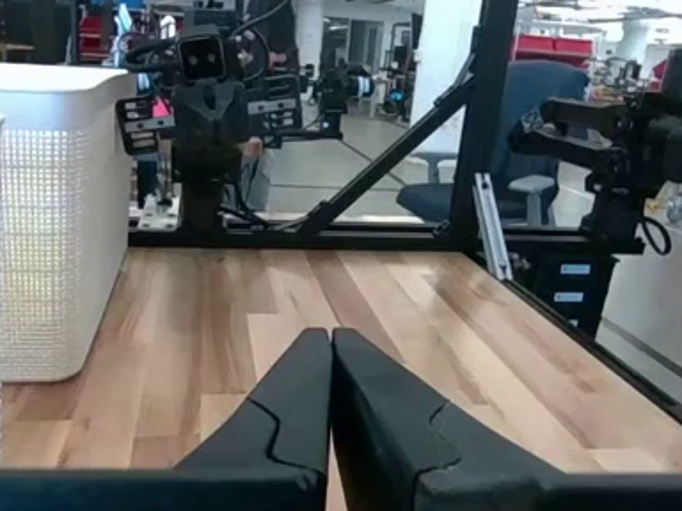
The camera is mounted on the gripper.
The point at [139, 212] is how far from the camera (cm)? A rough figure will do. -> 79 centimeters.
Is the point at [499, 307] at a shallower depth than the point at [489, 87]? -> Yes.
the depth at the point at [489, 348] (cm)? A rough figure will do. -> 55 centimeters.
Estimate the camera's range to the point at [242, 311]. (Unit: cm) A rough figure will do. -> 58 centimeters.
Find which of the point at [475, 350] and the point at [359, 293] lies farther from the camera. -> The point at [359, 293].
